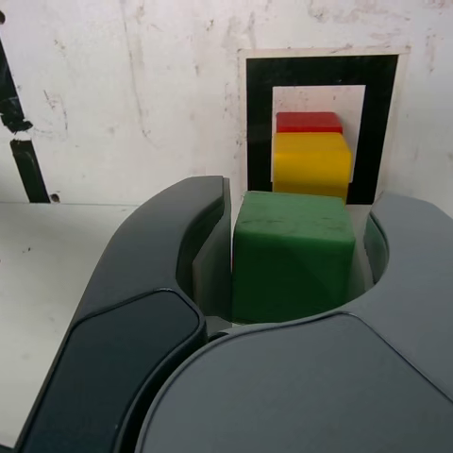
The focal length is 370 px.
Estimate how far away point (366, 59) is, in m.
0.236
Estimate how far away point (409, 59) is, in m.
0.233
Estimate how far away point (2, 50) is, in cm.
25.9
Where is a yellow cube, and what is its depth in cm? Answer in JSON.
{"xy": [311, 160], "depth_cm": 18.7}
